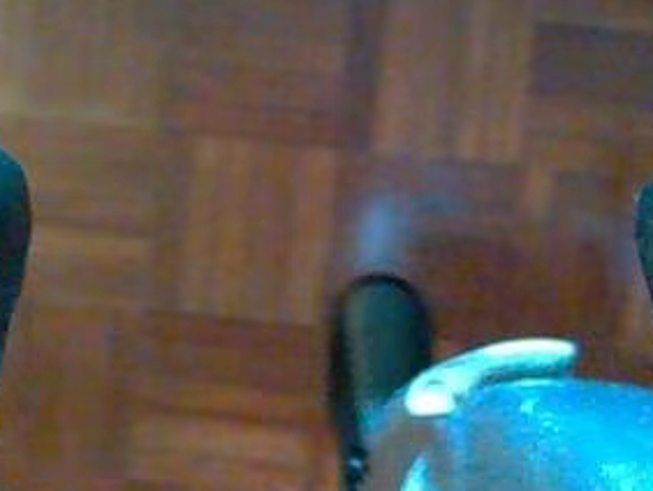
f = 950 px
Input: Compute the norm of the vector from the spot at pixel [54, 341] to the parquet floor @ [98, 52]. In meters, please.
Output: 0.206 m.
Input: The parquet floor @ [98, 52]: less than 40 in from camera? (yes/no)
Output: Yes.
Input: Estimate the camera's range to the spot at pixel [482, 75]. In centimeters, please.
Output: 65.0 cm.
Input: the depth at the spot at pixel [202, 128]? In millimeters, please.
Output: 648 mm.
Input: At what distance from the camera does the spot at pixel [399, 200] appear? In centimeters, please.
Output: 65.8 cm.
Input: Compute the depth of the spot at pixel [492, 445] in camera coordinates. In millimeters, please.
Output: 277 mm.
